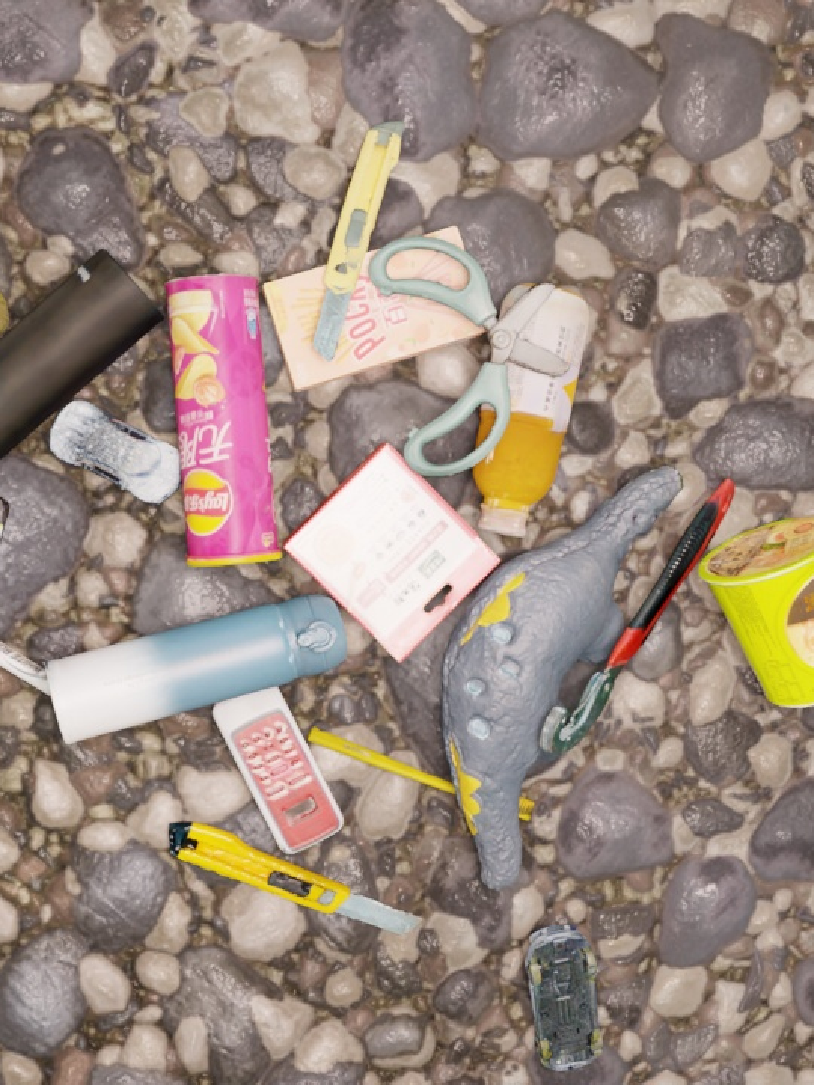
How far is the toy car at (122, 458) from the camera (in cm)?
104.0
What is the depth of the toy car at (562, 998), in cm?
110.8
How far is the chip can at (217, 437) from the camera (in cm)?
102.8
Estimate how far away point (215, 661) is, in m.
0.99
